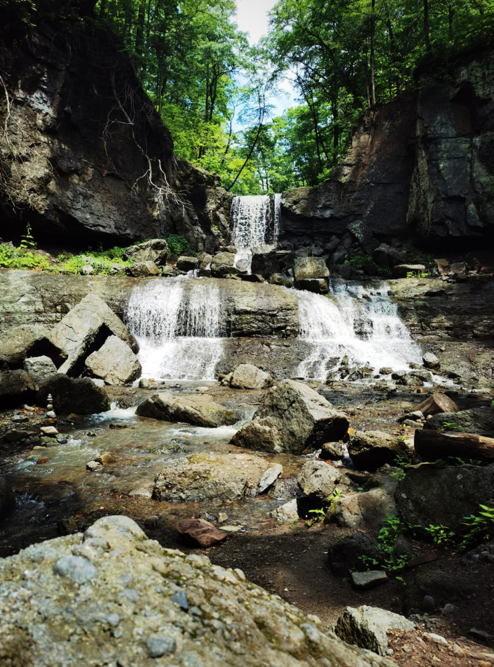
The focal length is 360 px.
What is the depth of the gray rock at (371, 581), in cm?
260.2
